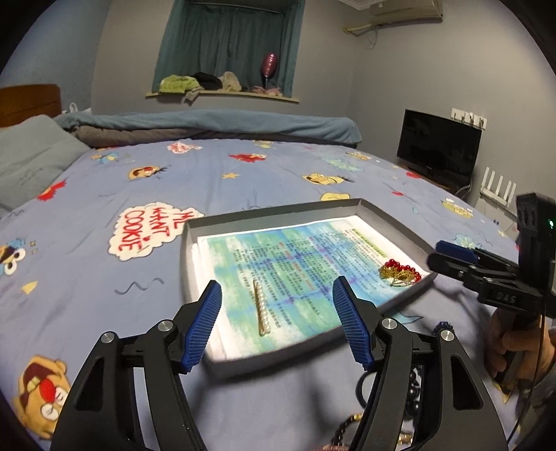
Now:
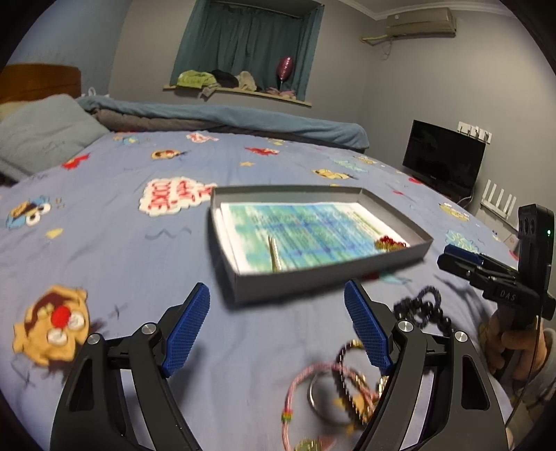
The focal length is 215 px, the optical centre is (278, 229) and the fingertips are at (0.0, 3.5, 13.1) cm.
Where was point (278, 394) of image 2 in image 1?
out of view
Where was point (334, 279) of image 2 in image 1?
[334, 337]
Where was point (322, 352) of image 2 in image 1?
[319, 432]
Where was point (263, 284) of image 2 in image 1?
[250, 362]
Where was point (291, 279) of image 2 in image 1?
[282, 353]
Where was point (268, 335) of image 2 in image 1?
[258, 415]
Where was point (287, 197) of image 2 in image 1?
[274, 220]
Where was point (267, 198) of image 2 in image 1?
[251, 225]
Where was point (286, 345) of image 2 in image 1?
[279, 424]
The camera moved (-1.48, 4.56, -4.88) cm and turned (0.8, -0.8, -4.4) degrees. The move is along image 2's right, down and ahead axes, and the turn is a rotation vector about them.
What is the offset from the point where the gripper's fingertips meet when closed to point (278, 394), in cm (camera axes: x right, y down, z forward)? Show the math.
Same point in image 1: out of view, so can't triangulate
Estimated depth ≈ 10.9 cm
Right of the camera ≈ 0.0 cm
Down from the camera ≈ 10.8 cm
Offset = (right, down, depth) - fingertips = (0.0, 10.8, 10.9) - (0.0, 3.5, 13.1) = (0.0, 7.3, -2.2) cm
Between the fingers? no
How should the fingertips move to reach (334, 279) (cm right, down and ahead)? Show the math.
Same point in image 1: (334, 337)
Lens distortion: too large to triangulate
Estimated depth ≈ 20.0 cm
Right of the camera ≈ 5.5 cm
Down from the camera ≈ 4.8 cm
Offset = (right, down, depth) - fingertips = (5.5, 4.8, 20.0) - (0.0, 3.5, 13.1) = (5.5, 1.3, 6.9) cm
Between the fingers? no
